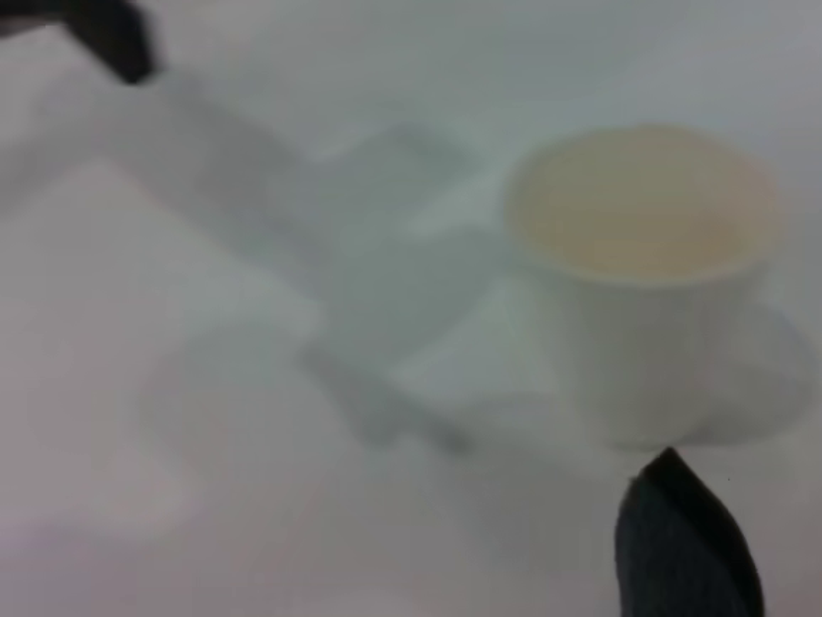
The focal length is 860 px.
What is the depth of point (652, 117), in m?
0.392
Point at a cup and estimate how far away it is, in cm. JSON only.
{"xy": [646, 226], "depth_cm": 24.6}
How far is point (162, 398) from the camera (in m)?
0.302
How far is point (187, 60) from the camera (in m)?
0.468
